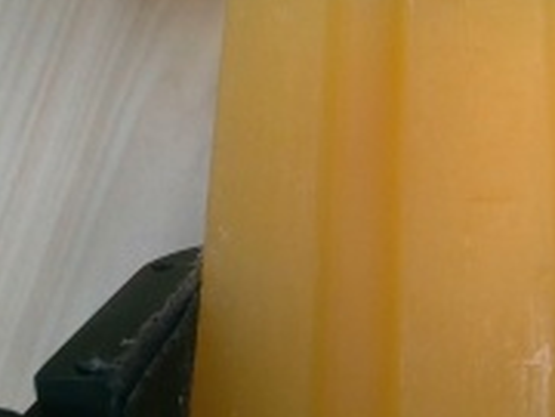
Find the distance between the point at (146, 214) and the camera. About 0.186 m
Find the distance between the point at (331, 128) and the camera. About 0.086 m
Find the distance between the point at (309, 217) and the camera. About 0.083 m
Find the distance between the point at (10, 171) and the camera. About 0.199 m
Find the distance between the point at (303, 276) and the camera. About 0.082 m
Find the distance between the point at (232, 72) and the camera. About 0.091 m
